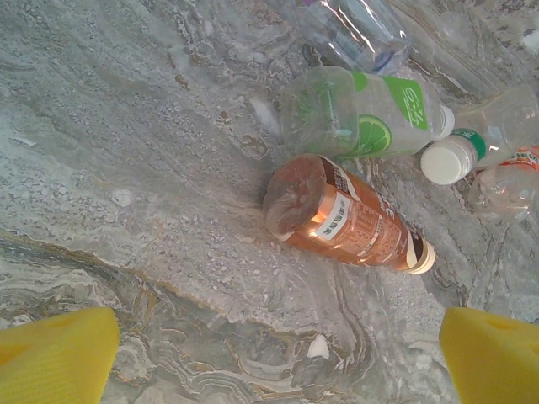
| remaining fingertip advance to the white cap at <450, 157> | 21.2 centimetres |
| remaining fingertip advance to the orange-brown bottle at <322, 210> | 9.5 centimetres |
| sideways offset of the white cap at <450, 157> from fingertips | Right: 15.2 centimetres |
| the orange-brown bottle L/R of the jaws | Right |
